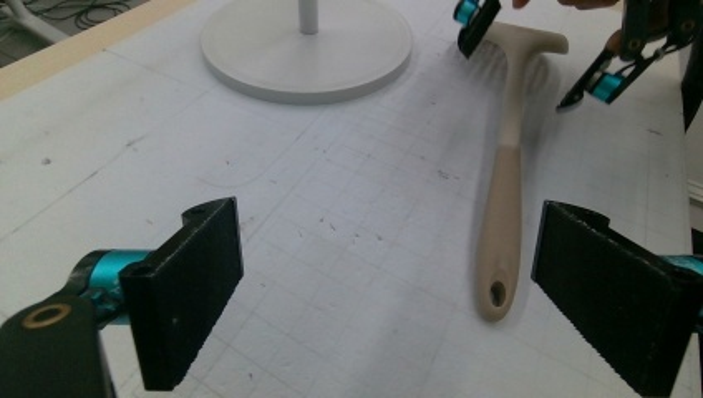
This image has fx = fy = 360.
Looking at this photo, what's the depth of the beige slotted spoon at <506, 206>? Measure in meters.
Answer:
Its depth is about 0.226 m.
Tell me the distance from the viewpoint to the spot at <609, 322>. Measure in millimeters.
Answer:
Its depth is about 73 mm.
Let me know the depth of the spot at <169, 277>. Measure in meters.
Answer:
0.068 m.
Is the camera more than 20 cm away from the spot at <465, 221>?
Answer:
yes
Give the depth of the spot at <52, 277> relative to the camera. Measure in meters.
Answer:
0.205 m or so.
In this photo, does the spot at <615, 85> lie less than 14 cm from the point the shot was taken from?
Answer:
no
